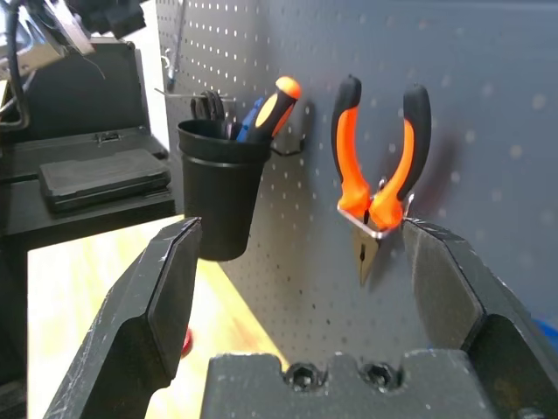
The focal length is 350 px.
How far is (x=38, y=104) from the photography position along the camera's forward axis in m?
1.277

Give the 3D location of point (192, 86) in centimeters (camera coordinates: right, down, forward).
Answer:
(-13.5, -19.4, 54.0)

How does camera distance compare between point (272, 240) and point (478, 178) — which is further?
point (272, 240)

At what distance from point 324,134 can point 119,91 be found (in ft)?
4.573

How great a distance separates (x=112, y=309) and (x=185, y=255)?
0.031 meters

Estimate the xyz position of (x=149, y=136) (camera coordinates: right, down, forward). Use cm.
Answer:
(-52.7, -29.7, 140.6)

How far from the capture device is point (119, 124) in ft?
4.783

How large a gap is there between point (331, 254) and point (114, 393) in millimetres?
264

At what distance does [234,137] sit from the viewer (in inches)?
13.11

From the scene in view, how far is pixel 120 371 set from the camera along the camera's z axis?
7.4cm

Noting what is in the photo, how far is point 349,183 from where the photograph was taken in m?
0.229

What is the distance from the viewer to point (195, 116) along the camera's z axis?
1.417 feet

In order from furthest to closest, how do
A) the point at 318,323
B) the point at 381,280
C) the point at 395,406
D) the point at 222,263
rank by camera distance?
the point at 222,263 → the point at 318,323 → the point at 381,280 → the point at 395,406

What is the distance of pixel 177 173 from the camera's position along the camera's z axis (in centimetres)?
73.0

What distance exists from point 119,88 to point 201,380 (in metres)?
1.343

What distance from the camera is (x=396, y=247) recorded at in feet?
0.821

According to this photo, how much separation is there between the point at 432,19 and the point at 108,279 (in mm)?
575

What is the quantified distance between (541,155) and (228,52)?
35.3cm

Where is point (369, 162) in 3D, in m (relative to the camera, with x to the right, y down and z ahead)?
(0.067, -0.035, 0.257)

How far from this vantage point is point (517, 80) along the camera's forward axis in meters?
0.165

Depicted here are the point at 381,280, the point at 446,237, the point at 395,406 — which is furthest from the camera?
the point at 381,280

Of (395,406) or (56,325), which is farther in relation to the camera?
(56,325)

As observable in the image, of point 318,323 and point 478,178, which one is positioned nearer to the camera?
point 478,178
